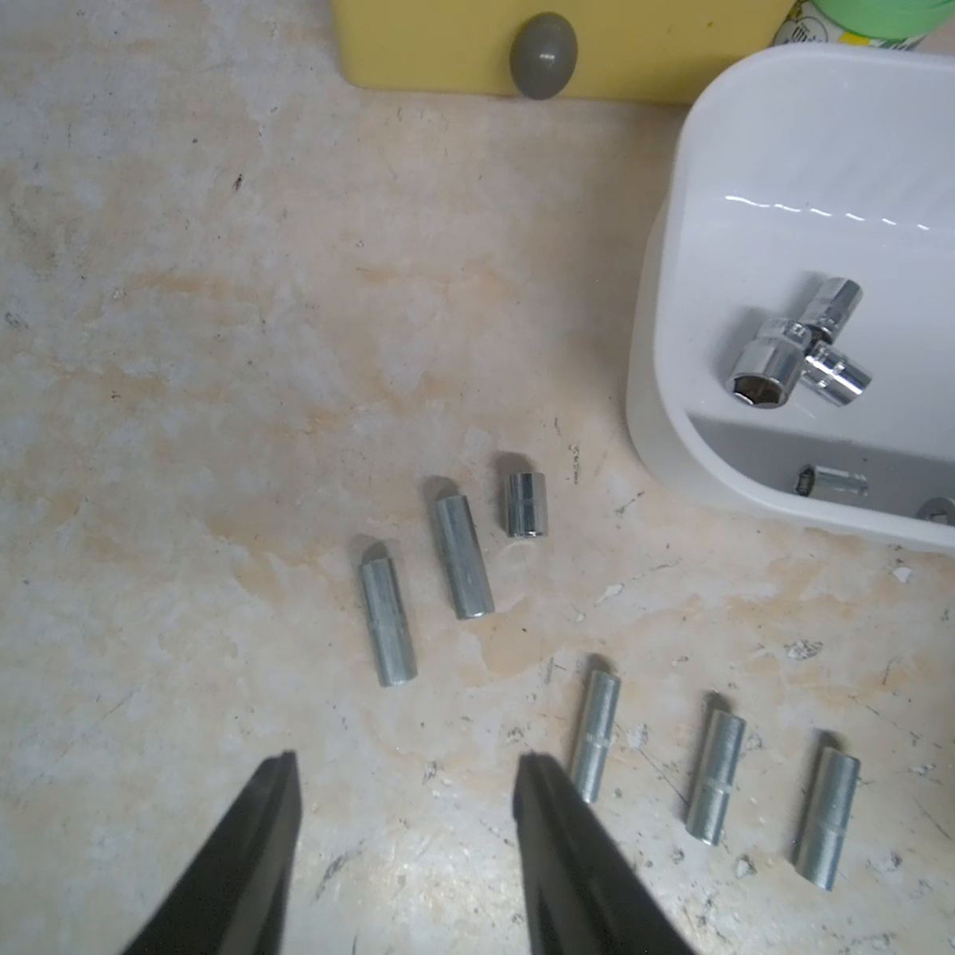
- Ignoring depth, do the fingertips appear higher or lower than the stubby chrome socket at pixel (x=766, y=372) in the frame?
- Lower.
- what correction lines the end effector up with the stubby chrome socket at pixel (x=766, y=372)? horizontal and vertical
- 142 millimetres to the right, 26 millimetres up.
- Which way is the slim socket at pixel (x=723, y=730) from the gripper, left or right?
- Right.
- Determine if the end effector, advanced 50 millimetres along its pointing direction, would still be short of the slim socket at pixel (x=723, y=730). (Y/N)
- Y.
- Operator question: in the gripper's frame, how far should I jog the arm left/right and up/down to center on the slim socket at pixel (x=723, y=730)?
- 120 millimetres to the right, 91 millimetres down.
